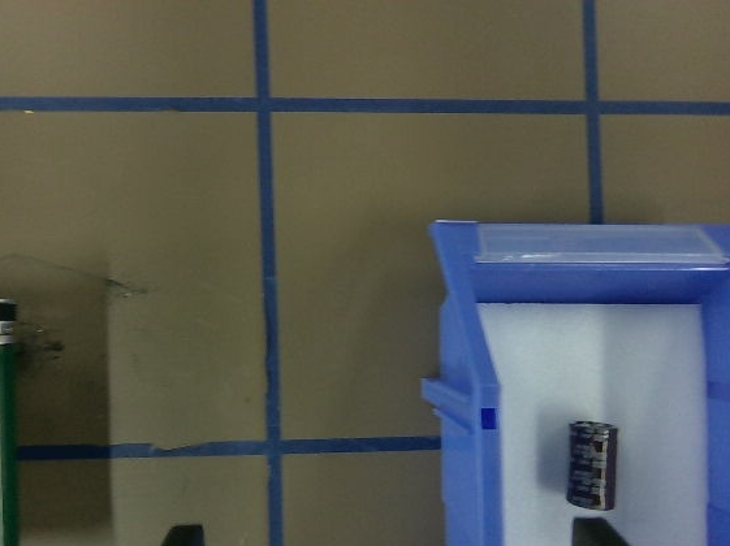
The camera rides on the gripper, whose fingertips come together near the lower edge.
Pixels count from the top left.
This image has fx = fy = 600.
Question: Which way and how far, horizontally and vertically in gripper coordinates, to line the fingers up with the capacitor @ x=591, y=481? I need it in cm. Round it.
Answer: The in-plane displacement from the gripper axis to the capacitor @ x=591, y=481 amounts to 15cm to the right and 8cm down.

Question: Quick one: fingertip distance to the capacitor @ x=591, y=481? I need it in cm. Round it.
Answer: The separation between the fingertips and the capacitor @ x=591, y=481 measures 29cm.

